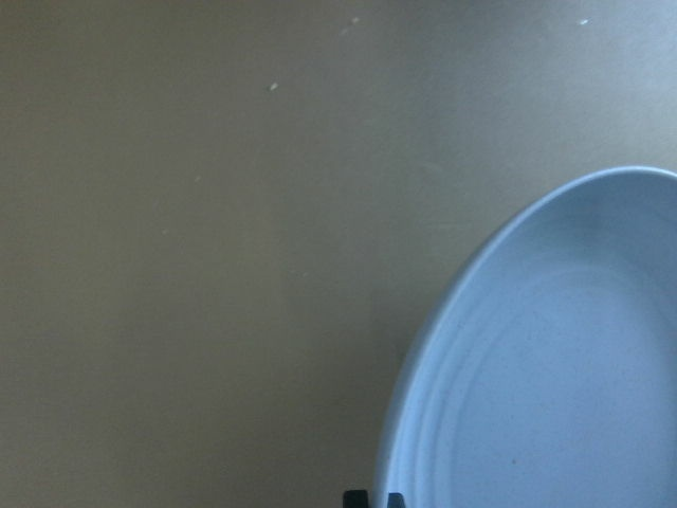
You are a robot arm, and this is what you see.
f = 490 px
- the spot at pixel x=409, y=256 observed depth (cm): 23.7
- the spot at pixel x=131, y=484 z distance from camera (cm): 19.5
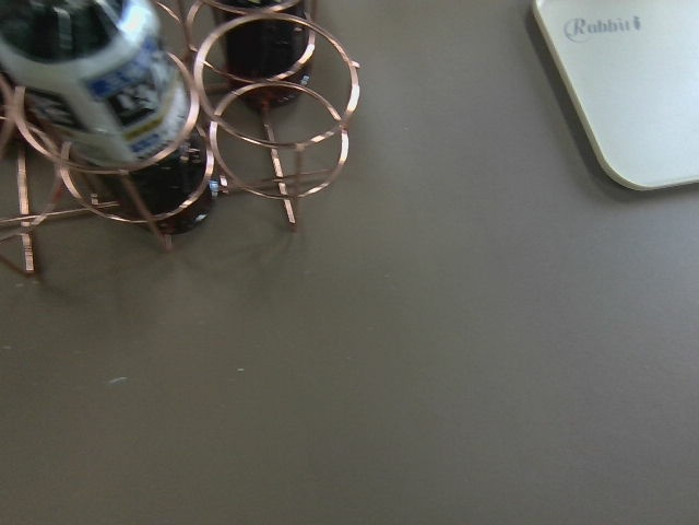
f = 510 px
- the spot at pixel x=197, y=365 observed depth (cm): 33.2
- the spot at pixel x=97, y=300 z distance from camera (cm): 33.6
